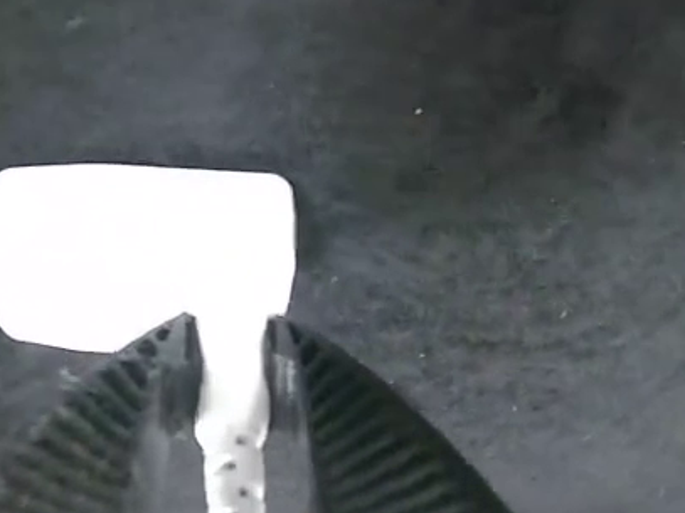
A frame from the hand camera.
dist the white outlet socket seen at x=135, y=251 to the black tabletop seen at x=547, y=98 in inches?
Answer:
2.8
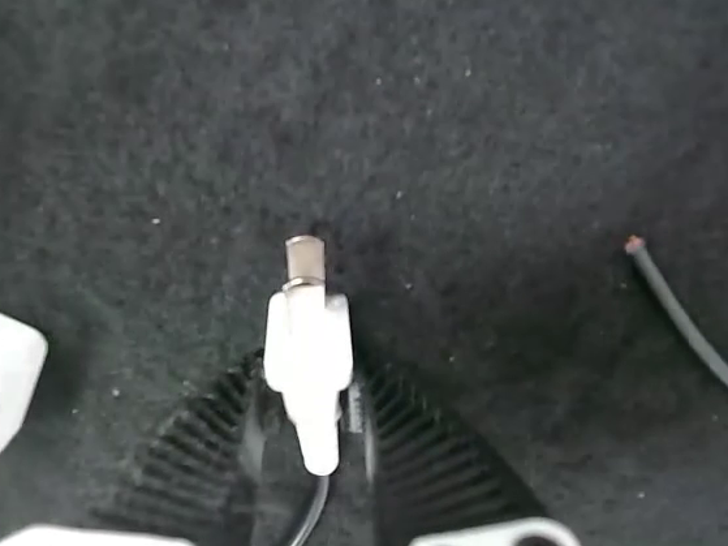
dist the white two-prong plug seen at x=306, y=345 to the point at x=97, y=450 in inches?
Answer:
2.3
